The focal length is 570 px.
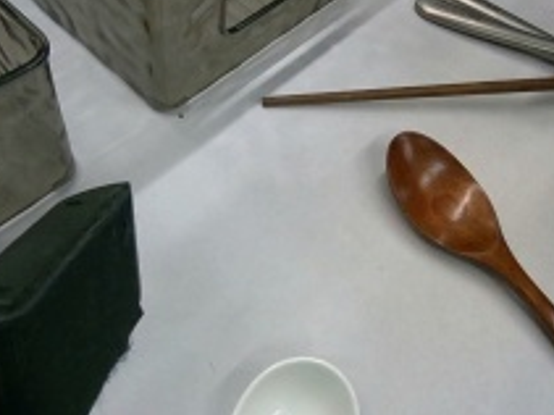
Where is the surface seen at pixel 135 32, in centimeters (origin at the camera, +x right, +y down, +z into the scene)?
(-5.8, -7.3, 23.5)

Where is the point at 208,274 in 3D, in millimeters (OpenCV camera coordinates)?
(-28, 27, 238)

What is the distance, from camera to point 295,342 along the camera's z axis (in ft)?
0.753

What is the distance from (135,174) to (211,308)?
0.070 meters

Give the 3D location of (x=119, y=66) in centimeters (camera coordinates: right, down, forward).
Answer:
(-7.4, -6.6, 26.9)

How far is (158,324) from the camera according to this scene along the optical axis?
0.226m

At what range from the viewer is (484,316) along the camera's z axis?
0.801ft

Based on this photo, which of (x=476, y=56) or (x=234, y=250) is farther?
(x=476, y=56)

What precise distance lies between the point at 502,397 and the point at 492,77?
0.174 meters

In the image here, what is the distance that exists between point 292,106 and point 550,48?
159mm

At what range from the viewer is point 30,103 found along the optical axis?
19.3cm

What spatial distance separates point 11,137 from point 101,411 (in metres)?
0.101

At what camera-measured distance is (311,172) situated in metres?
0.268

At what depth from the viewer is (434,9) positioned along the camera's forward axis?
12.73 inches

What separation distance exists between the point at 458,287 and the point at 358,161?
0.244 feet

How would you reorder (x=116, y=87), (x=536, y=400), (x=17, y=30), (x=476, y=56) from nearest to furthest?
1. (x=17, y=30)
2. (x=536, y=400)
3. (x=116, y=87)
4. (x=476, y=56)

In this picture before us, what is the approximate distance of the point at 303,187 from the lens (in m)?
0.263

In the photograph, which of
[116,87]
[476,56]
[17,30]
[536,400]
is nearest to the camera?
[17,30]

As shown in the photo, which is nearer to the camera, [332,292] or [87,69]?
[332,292]

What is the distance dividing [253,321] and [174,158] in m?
0.083

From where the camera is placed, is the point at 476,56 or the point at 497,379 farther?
the point at 476,56

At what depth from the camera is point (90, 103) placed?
0.883ft

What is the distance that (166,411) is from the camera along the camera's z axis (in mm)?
212
